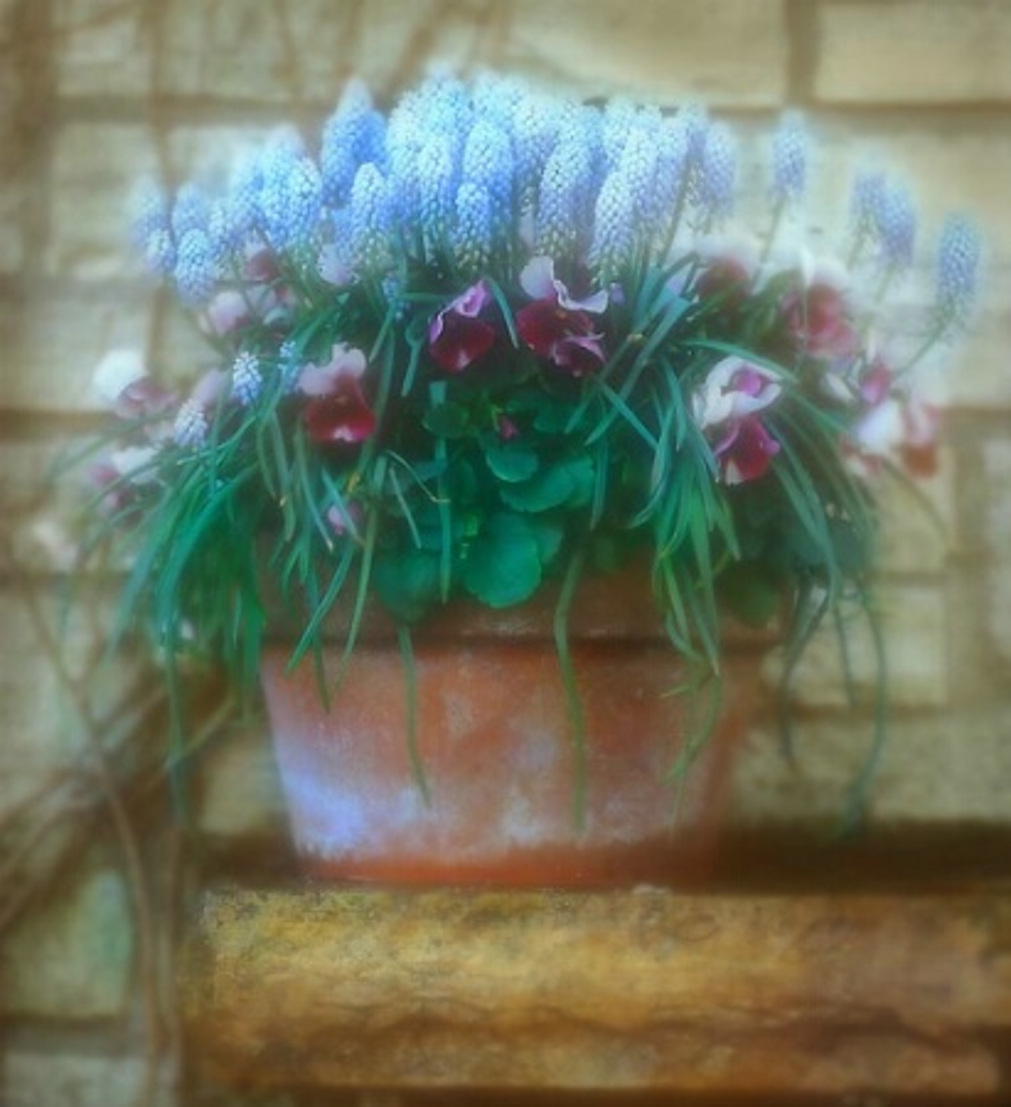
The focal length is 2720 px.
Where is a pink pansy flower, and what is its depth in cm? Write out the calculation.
Location: (739, 416)
Edges: (731, 357), (744, 480)
Apparent size = √((744 - 731)² + (480 - 357)²) = 124 px
Physical size ≈ 4.9 cm
Distance = focal length · physical size / apparent size = 2720 · 4.9 / 124 = 107.5 cm
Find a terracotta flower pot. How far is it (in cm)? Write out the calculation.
Location: (505, 753)
Edges: (279, 763), (731, 739)
Apparent size = √((731 - 279)² + (763 - 739)²) = 453 px
Physical size ≈ 17.9 cm
Distance = focal length · physical size / apparent size = 2720 · 17.9 / 453 = 107.5 cm
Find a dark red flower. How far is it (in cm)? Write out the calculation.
Location: (559, 321)
Edges: (527, 264), (589, 372)
Apparent size = √((589 - 527)² + (372 - 264)²) = 125 px
Physical size ≈ 4.9 cm
Distance = focal length · physical size / apparent size = 2720 · 4.9 / 125 = 106.6 cm
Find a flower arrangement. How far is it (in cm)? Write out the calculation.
Location: (517, 372)
Edges: (119, 409), (960, 321)
Apparent size = √((960 - 119)² + (409 - 321)²) = 846 px
Physical size ≈ 33.7 cm
Distance = focal length · physical size / apparent size = 2720 · 33.7 / 846 = 108.3 cm
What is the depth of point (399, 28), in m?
1.243
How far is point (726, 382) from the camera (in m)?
1.071
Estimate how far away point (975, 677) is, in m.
1.219
